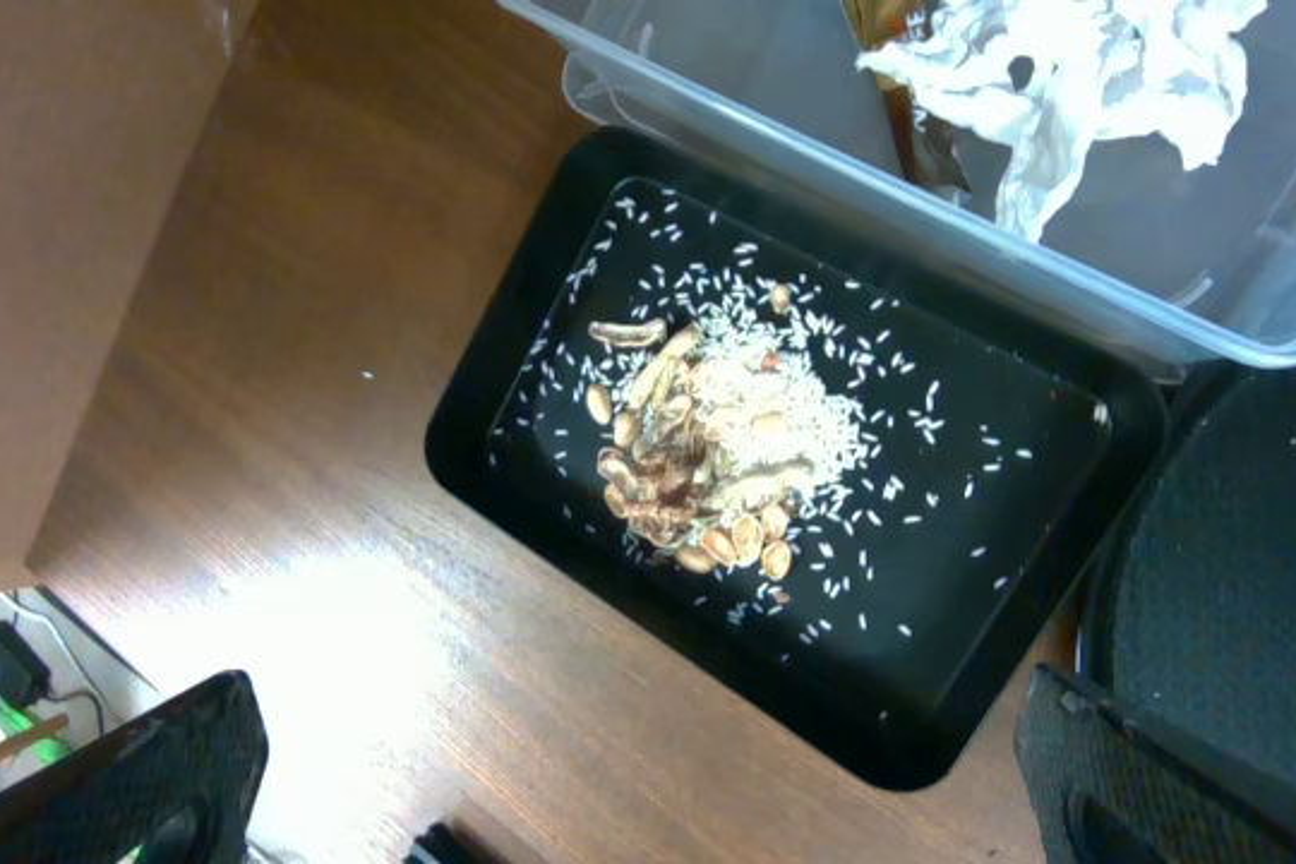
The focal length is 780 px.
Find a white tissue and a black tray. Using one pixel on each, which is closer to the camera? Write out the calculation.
White tissue: at (1138, 61), depth ~ 27.9 cm
Black tray: at (882, 692), depth ~ 34.2 cm
Comparison: 27.9 < 34.2
Answer: white tissue
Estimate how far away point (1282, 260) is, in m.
0.293
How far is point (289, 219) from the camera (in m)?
0.464
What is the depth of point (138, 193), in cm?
47.6
